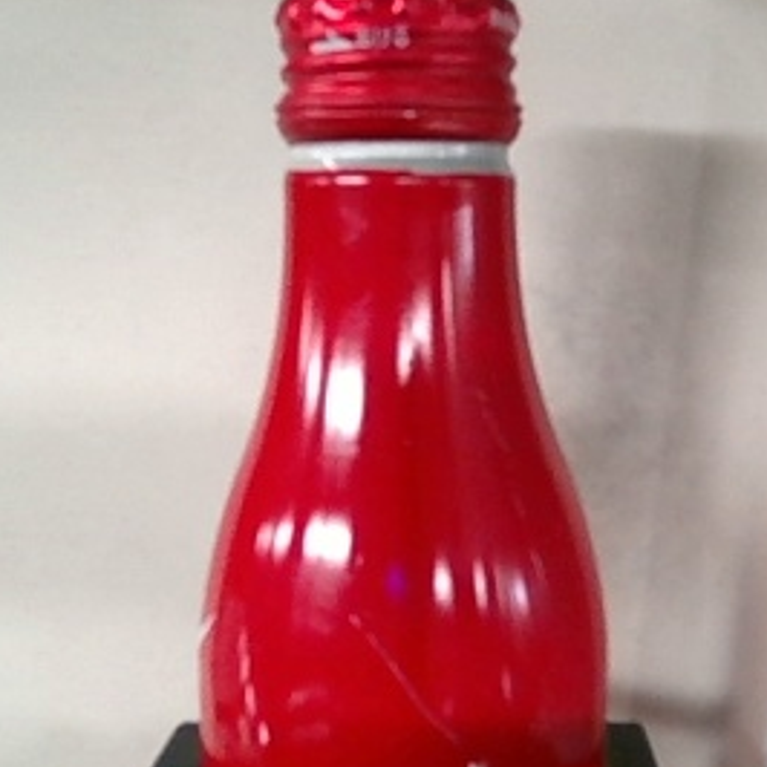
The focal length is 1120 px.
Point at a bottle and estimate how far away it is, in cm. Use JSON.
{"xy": [405, 638], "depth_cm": 11.2}
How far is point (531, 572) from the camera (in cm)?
11.7
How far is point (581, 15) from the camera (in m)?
0.19
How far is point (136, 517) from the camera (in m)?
0.21
